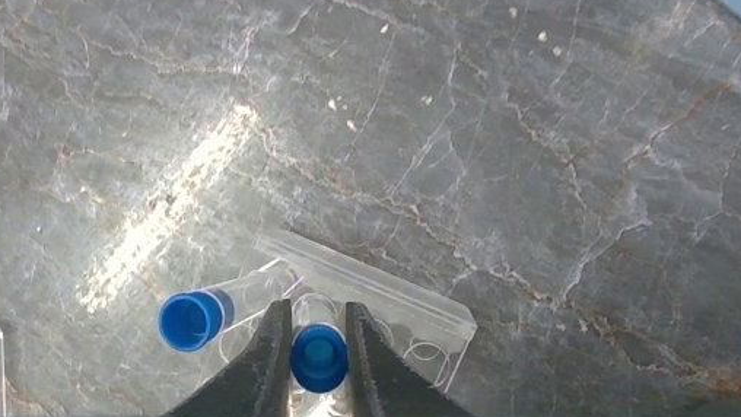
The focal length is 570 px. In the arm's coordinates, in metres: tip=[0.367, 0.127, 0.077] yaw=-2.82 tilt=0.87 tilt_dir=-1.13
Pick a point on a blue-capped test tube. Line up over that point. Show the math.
Blue-capped test tube: pixel (255, 292)
Where the gripper would land: (322, 318)
Offset right in the image ≈ -0.035 m
Offset up in the image ≈ 0.000 m
Image right, in the arm's axes = (cos(yaw), sin(yaw)) = (cos(-2.82), sin(-2.82)) = (-0.949, -0.316)
Image up, in the arm's axes = (-sin(yaw), cos(yaw)) = (0.316, -0.949)
Move = offset right * image right + offset up * image up = -0.035 * (-0.949, -0.316) + 0.000 * (0.316, -0.949) = (0.033, 0.011) m
Goal = tip + move = (0.367, 0.127) + (0.033, 0.011) = (0.400, 0.138) m
Length of the move = sqrt(0.033^2 + 0.011^2) = 0.035 m
Lined up before the move (within 0.02 m)? 0.035 >= 0.02, so no
